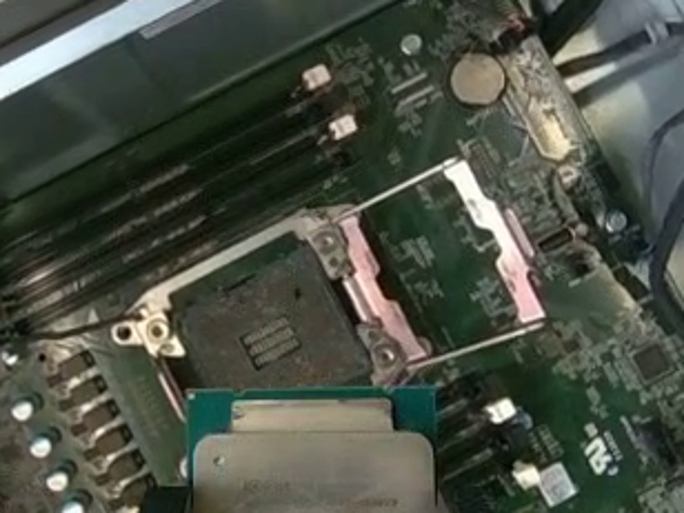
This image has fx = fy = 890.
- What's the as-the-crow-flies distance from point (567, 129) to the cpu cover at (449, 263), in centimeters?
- 6.7 cm
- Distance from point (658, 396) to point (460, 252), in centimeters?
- 9.0 cm
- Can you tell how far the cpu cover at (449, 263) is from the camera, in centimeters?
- 33.5 cm
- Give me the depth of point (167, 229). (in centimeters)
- 32.6 cm
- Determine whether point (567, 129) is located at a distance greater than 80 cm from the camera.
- no
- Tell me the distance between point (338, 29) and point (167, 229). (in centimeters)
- 9.9 cm
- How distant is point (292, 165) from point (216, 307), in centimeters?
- 6.0 cm
